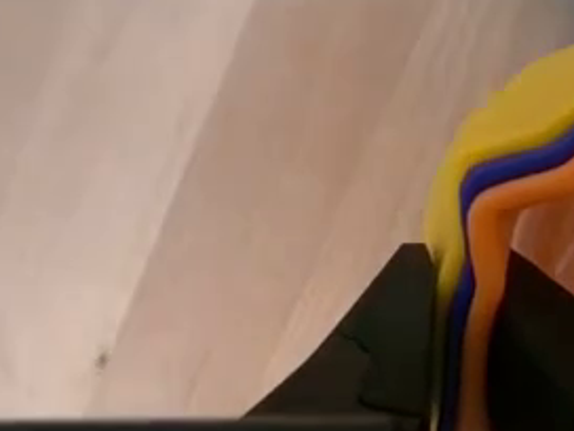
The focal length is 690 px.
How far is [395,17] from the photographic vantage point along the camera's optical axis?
0.195 metres

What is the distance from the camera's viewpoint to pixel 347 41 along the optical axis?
19.8 centimetres

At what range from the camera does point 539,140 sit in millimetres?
76

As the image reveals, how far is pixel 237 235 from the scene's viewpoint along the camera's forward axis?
0.705 ft

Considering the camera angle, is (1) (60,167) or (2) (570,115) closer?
(2) (570,115)

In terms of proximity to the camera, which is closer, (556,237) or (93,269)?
(556,237)

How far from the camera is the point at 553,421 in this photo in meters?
0.064

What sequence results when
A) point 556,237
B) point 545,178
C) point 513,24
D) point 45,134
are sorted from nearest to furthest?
point 545,178, point 556,237, point 513,24, point 45,134

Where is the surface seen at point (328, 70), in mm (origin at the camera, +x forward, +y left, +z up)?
(200, -12, 43)

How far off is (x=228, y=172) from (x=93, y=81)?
47 mm

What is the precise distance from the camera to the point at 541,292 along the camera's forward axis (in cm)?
8.2

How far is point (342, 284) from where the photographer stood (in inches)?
8.49

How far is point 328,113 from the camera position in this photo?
0.203 meters

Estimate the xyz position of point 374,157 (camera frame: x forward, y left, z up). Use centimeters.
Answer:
(20.5, -2.7, 1.8)

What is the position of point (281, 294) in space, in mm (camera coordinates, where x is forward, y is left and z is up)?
(218, 1, -24)

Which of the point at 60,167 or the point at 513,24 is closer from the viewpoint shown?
the point at 513,24

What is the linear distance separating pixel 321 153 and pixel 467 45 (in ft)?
0.178

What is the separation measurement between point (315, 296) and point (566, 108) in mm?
148

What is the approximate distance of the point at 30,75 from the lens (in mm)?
208

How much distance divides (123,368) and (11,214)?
0.058m

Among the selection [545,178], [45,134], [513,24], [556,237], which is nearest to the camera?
[545,178]

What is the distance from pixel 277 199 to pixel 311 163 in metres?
0.015

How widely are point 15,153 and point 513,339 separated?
6.97 inches
